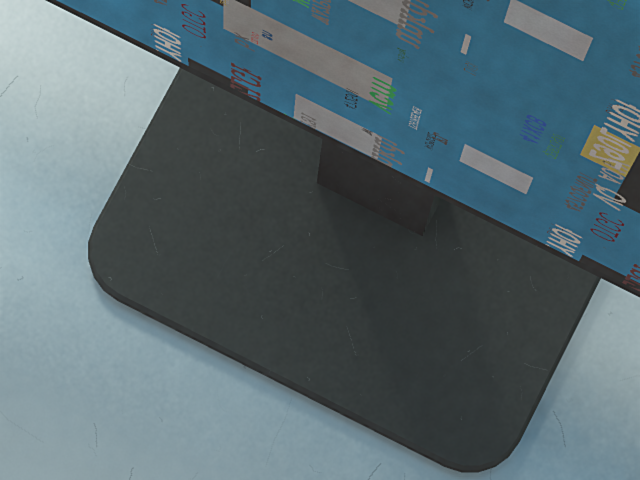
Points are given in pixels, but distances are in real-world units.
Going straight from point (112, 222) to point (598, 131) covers 0.36 m.
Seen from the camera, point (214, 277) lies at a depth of 1.31 m.
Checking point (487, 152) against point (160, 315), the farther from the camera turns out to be point (160, 315).
